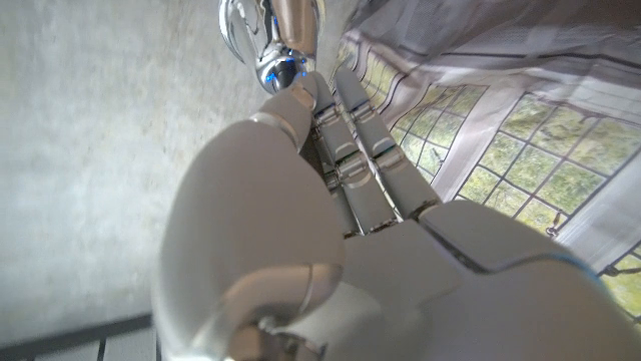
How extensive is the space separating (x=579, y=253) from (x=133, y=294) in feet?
4.861

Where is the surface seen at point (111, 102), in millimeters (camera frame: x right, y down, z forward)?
(-620, -233, 678)

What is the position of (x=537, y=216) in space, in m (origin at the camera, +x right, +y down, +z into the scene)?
(0.390, 0.048, 0.391)

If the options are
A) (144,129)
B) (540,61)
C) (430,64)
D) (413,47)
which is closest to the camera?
(540,61)

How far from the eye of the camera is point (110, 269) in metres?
0.924

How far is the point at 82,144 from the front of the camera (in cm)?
69.1

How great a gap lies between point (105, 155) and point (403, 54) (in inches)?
39.49

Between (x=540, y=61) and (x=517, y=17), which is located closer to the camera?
(x=540, y=61)

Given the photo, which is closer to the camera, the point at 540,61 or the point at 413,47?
the point at 540,61

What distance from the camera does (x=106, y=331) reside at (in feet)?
3.305

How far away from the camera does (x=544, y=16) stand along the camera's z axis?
1.366 feet

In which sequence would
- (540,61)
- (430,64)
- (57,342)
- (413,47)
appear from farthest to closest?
1. (57,342)
2. (413,47)
3. (430,64)
4. (540,61)

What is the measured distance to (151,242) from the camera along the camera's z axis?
0.959 metres

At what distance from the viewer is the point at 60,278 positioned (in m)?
0.846

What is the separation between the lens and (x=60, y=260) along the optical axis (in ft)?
2.675

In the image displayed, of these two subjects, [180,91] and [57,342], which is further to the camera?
[57,342]

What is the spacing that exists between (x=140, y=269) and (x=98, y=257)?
16.1cm

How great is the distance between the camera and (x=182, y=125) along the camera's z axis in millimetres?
804

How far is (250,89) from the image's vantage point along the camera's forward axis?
2.827 feet

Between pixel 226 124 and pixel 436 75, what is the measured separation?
729 millimetres

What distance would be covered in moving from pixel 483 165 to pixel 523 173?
0.065 meters

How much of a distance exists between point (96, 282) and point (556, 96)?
1.509m

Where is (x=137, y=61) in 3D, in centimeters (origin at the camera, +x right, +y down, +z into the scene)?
(-52.9, -34.1, 66.3)
